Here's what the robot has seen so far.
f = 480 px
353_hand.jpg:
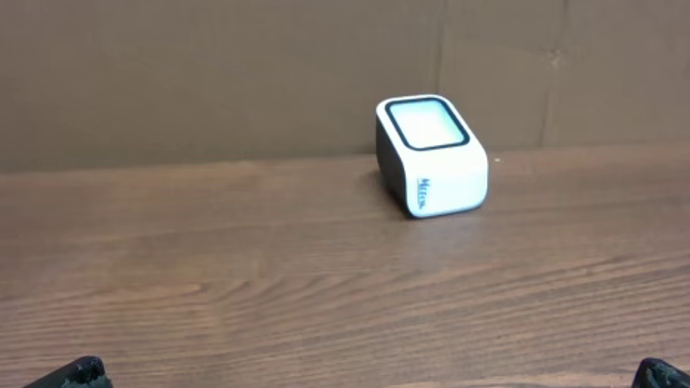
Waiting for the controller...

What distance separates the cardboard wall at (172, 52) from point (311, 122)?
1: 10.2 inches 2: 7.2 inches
2
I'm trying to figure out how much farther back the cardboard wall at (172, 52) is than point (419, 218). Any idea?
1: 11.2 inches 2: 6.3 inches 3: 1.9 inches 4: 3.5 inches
4
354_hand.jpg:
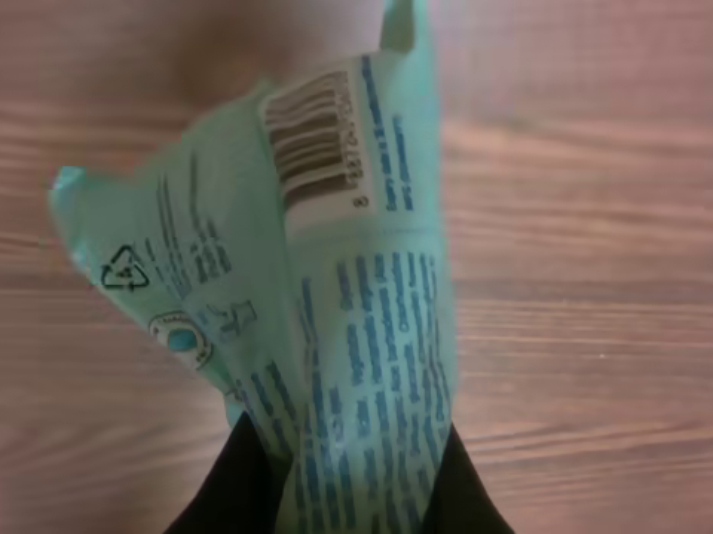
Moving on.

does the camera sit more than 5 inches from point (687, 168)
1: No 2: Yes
2
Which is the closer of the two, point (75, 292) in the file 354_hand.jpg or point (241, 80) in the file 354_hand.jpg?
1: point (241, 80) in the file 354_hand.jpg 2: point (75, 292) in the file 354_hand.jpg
1
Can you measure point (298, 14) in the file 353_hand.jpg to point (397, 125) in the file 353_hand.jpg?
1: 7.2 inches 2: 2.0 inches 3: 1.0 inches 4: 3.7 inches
1
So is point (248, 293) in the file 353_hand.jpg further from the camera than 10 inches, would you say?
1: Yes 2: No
1
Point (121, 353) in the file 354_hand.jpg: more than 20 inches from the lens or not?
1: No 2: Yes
1
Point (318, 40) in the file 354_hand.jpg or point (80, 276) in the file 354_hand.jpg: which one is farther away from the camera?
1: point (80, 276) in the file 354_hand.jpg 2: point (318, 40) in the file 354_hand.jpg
1
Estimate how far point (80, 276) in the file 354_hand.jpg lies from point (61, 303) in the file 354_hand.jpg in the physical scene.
0.7 inches
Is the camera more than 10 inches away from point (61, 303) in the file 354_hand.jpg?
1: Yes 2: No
2
